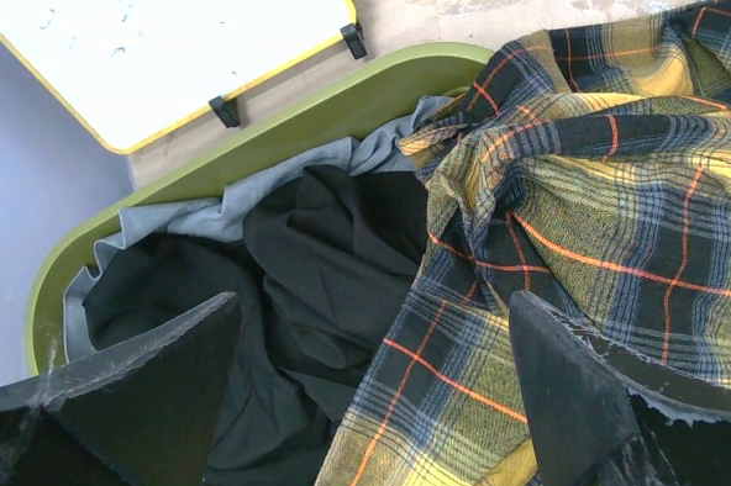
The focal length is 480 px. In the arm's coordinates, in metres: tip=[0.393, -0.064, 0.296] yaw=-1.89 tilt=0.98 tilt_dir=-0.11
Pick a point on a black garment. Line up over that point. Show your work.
Black garment: pixel (309, 279)
Spot straight below the gripper: (437, 294)
Offset right in the image: about -0.085 m
Offset up in the image: about 0.008 m
Image right, in the arm's axes = (cos(yaw), sin(yaw)) = (cos(-1.89), sin(-1.89)) = (-0.314, -0.949)
Image up, in the arm's axes = (-sin(yaw), cos(yaw)) = (0.949, -0.314)
Move = offset right * image right + offset up * image up = -0.085 * (-0.314, -0.949) + 0.008 * (0.949, -0.314) = (0.034, 0.078) m
Target = tip + move = (0.393, -0.064) + (0.034, 0.078) = (0.427, 0.014) m
Distance to move = sqrt(0.034^2 + 0.078^2) = 0.085 m
Lined up before moving (within 0.02 m)? 0.085 >= 0.02, so no
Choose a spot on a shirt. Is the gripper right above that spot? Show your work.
Shirt: pixel (593, 205)
Spot straight below the gripper: (437, 294)
Offset right in the image: about 0.070 m
Offset up in the image: about 0.035 m
Image right, in the arm's axes = (cos(yaw), sin(yaw)) = (cos(-1.89), sin(-1.89)) = (-0.314, -0.949)
Image up, in the arm's axes = (-sin(yaw), cos(yaw)) = (0.949, -0.314)
Move = offset right * image right + offset up * image up = 0.070 * (-0.314, -0.949) + 0.035 * (0.949, -0.314) = (0.011, -0.077) m
Target = tip + move = (0.393, -0.064) + (0.011, -0.077) = (0.404, -0.141) m
Distance to move = sqrt(0.011^2 + (-0.077)^2) = 0.078 m
Lined up (within 0.02 m)? 0.078 >= 0.02, so no
